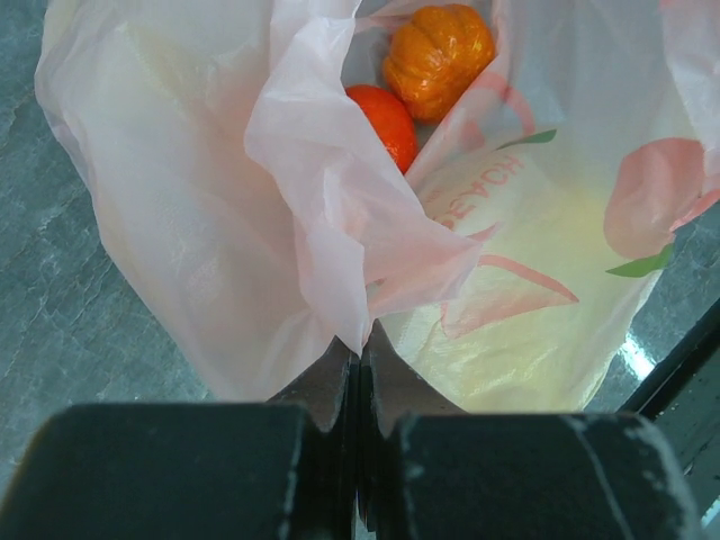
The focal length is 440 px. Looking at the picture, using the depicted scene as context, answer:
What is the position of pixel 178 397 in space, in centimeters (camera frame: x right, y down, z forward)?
(-13.3, 8.9, 31.0)

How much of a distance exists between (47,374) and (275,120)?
0.259 m

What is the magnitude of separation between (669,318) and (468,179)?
30.0 cm

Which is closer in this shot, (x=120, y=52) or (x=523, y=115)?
(x=120, y=52)

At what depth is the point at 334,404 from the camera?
79 mm

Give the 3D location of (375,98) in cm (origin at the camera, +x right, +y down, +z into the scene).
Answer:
(0.6, -11.2, 28.4)

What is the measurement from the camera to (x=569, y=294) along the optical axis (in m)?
0.233

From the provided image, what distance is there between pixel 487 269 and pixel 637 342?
10.77 inches

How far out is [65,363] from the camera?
29.2 centimetres

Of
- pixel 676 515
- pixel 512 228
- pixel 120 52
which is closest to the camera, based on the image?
pixel 676 515

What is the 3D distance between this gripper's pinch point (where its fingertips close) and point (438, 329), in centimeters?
7.3

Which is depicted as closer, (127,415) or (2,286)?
(127,415)

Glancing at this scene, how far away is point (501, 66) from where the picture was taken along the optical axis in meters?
0.293

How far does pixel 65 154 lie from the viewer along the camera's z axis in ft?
0.947

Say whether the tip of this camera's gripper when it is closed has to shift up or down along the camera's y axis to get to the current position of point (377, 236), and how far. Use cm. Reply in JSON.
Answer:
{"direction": "up", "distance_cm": 3.0}

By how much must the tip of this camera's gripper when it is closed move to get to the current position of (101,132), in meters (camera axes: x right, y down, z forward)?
(-0.119, -0.082, 0.049)

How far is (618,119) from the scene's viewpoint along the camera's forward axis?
255 millimetres

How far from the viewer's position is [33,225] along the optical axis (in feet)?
0.935

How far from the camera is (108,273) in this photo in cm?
29.7

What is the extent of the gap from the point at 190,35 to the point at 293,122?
0.347 feet

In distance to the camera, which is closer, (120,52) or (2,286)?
(120,52)

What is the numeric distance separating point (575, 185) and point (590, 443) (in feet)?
0.869

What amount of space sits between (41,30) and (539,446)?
376 millimetres

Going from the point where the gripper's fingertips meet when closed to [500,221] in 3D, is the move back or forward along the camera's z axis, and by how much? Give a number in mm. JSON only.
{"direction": "forward", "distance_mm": 95}

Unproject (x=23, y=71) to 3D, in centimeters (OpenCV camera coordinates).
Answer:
(-22.2, -12.9, 28.2)

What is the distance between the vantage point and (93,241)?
29.4 centimetres

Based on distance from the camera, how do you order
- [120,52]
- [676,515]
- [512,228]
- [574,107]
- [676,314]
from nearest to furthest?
[676,515] < [120,52] < [512,228] < [574,107] < [676,314]
